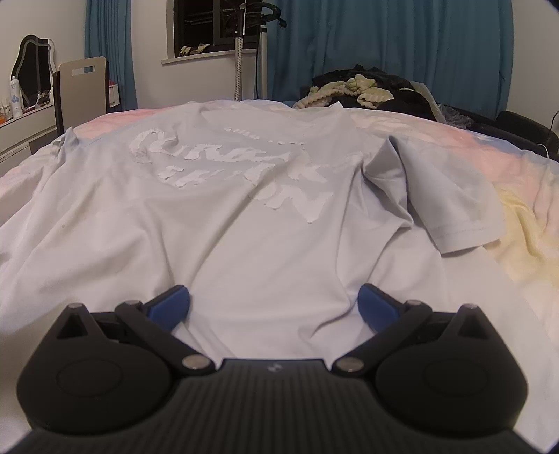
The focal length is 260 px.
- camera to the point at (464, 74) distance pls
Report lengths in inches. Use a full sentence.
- The point at (464, 74) lies at roughly 43.6 inches from the camera.
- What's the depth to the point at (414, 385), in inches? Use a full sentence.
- The point at (414, 385) appears at a camera distance of 1.8 inches.
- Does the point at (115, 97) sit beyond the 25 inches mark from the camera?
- Yes
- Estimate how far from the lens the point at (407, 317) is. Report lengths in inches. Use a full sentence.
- The point at (407, 317) has a depth from the camera of 3.0 inches.
